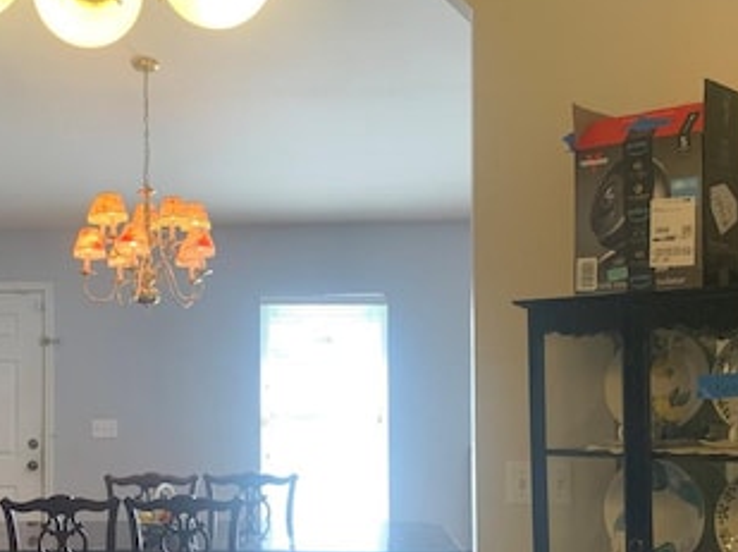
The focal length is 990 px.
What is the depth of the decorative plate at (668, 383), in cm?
224.6
